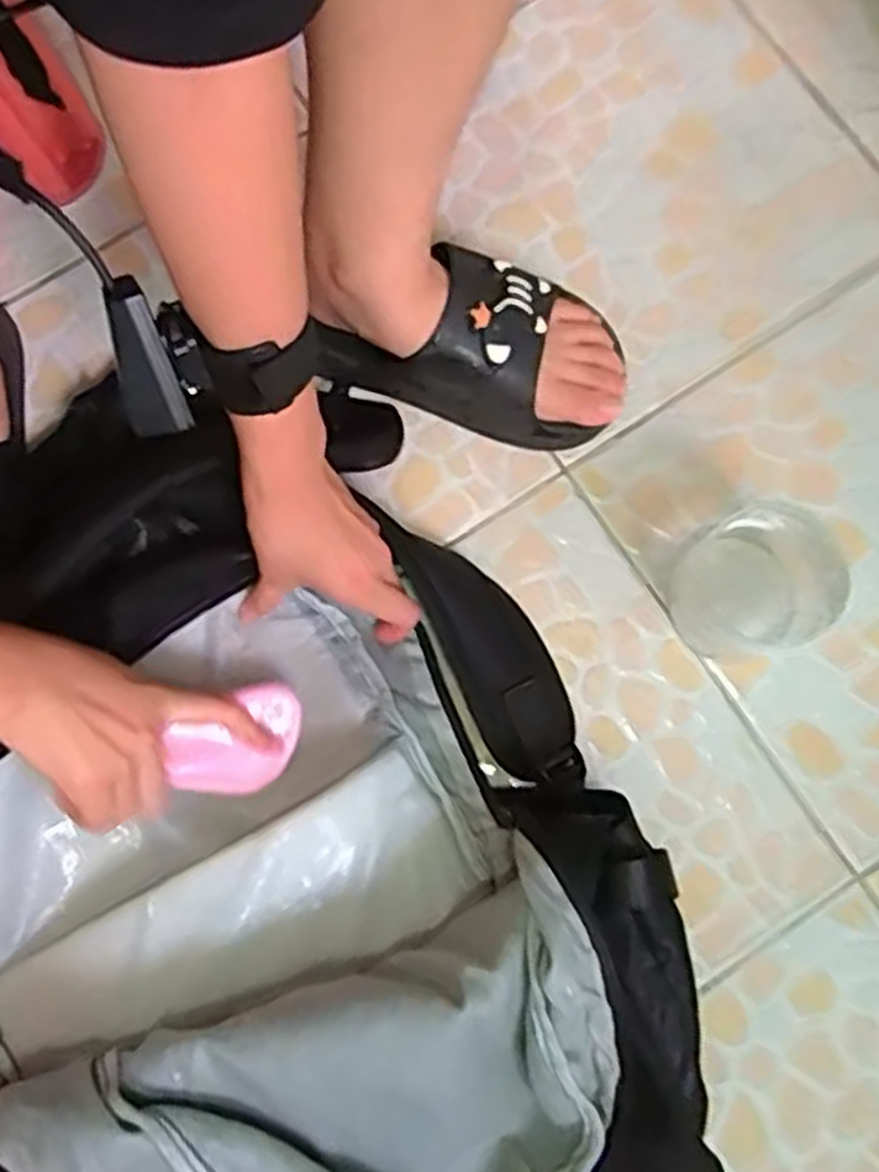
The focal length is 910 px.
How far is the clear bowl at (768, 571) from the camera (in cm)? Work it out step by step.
Opposite edges: (665, 581), (850, 581)
True size ~ 10.8 cm
Size in pixels = 850 - 665 = 185 px
Depth = focal length * true size / size in pixels = 910 * 10.8 / 185 = 53.1 cm
